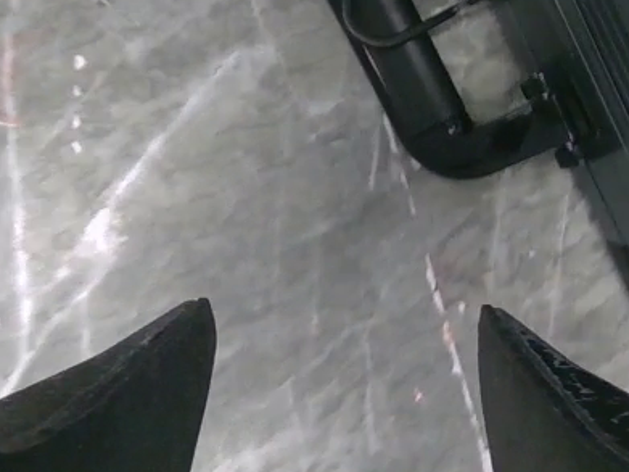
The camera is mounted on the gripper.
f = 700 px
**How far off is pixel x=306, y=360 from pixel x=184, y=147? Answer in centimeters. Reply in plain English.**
In the real scene, pixel x=184, y=147 and pixel x=306, y=360 are separated by 9.1 cm, point to point.

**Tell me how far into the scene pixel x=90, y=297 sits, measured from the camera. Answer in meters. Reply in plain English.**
Relative to the camera, pixel x=90, y=297 sits at a depth of 0.255 m.

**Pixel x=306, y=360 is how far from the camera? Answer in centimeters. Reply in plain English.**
Measured from the camera, pixel x=306, y=360 is 26.7 cm away.

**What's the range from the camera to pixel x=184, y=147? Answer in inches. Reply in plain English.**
In this image, the depth of pixel x=184, y=147 is roughly 10.1 in.

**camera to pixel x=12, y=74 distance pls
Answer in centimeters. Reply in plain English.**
Pixel x=12, y=74 has a depth from the camera of 24.7 cm.

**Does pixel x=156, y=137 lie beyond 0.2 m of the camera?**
yep

